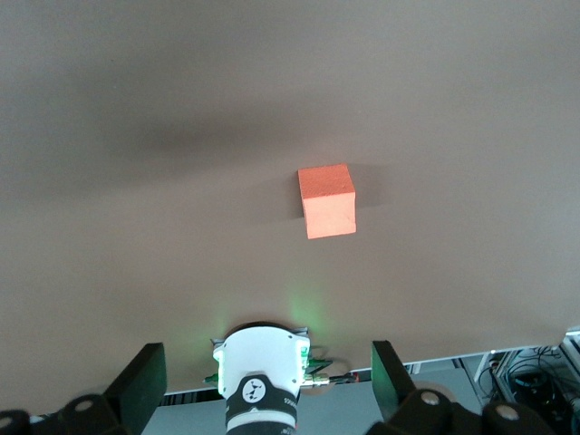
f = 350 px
In the plane normal to the approach direction, the tool must move to align with the orange block at pixel (327, 189) by 5.3 centimeters to the right and 6.5 centimeters up.
From the viewpoint of this photo, the orange block at pixel (327, 189) is 40.1 centimeters away.
